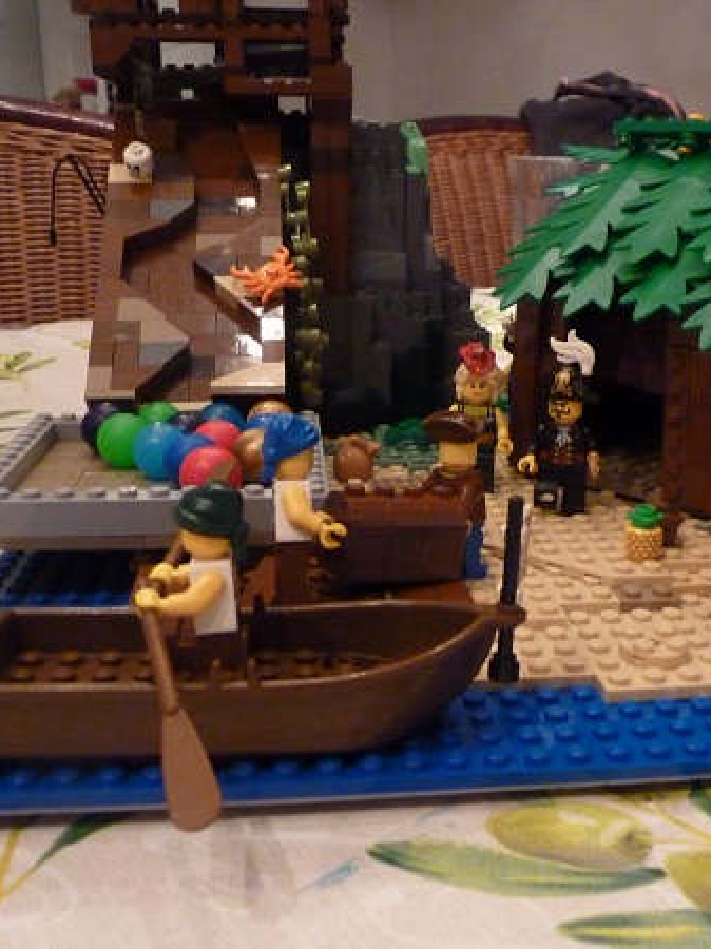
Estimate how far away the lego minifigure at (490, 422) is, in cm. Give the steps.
Edge pixels: (474, 340), (487, 492)
Physical size ≈ 5.0 cm
Apparent size = √((487 − 474)² + (492 − 340)²) = 153 px
Focal length ≈ 990 px
Distance from the camera = focal length × physical size / apparent size = 990 × 5.0 / 153 = 32.4 cm
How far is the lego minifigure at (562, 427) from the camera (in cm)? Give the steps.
Edge pixels: (590, 344), (546, 509)
Physical size ≈ 5.3 cm
Apparent size = √((590 − 546)² + (509 − 344)²) = 171 px
Distance from the camera = focal length × physical size / apparent size = 990 × 5.3 / 171 = 30.7 cm
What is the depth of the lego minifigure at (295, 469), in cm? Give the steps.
Edge pixels: (291, 413), (327, 549)
Physical size ≈ 3.3 cm
Apparent size = √((327 − 291)² + (549 − 413)²) = 141 px
Distance from the camera = focal length × physical size / apparent size = 990 × 3.3 / 141 = 23.2 cm
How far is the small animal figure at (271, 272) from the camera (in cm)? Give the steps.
Edge pixels: (231, 277), (289, 250)
Physical size ≈ 2.2 cm
Apparent size = √((289 − 231)² + (277 − 250)²) = 64 px
Distance from the camera = focal length × physical size / apparent size = 990 × 2.2 / 64 = 34.0 cm
